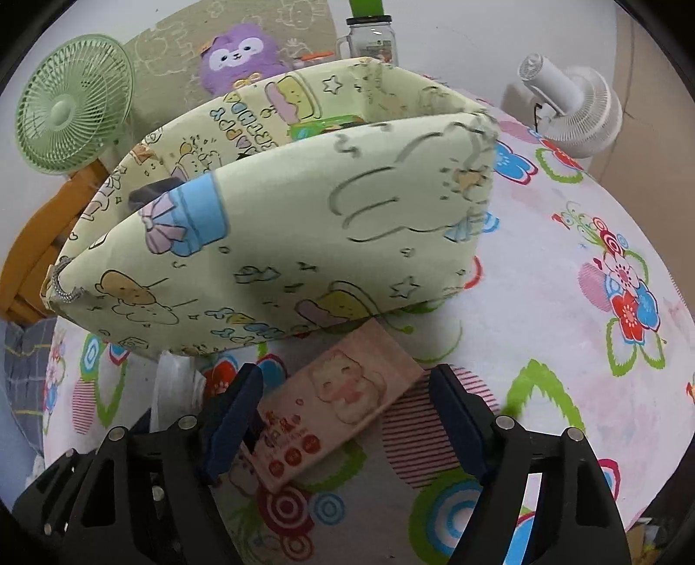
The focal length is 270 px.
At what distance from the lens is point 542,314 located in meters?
0.121

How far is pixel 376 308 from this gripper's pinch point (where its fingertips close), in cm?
3.4

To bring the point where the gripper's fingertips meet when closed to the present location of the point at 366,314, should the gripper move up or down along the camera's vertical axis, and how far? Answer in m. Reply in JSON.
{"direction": "up", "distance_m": 0.029}

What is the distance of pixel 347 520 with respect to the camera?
3.53 inches

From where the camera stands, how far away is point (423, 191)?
0.233 ft

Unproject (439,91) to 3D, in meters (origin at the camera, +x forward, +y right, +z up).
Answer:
(0.074, 0.035, 0.077)

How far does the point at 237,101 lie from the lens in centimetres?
14.0

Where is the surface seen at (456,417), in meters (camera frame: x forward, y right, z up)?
(0.081, 0.039, -0.042)

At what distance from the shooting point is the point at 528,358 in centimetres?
11.2

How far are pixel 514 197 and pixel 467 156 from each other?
150mm

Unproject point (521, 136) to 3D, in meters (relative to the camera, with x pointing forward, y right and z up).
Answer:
(0.221, 0.207, 0.189)

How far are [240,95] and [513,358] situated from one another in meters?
0.236

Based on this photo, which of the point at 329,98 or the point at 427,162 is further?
the point at 329,98

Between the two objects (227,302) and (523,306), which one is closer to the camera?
(227,302)

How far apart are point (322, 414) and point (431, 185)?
0.335 feet

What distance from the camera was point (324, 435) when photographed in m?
0.108

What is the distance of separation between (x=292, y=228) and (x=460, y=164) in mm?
51

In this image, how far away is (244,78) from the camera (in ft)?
0.900

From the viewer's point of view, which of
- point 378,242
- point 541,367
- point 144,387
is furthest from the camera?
point 144,387

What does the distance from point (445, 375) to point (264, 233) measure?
0.269 feet

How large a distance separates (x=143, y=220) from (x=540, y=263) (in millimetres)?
197

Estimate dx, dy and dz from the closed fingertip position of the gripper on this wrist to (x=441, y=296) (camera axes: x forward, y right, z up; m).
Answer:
(0.001, 0.048, 0.037)

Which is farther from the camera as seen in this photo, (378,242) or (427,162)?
(378,242)

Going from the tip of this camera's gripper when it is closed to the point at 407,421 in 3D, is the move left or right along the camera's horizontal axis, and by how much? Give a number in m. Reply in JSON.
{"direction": "right", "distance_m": 0.027}

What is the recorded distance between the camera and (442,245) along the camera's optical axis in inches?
3.76

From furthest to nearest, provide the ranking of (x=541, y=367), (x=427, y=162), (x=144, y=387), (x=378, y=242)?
(x=144, y=387) > (x=541, y=367) > (x=378, y=242) > (x=427, y=162)

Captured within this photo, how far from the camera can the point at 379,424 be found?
0.367ft
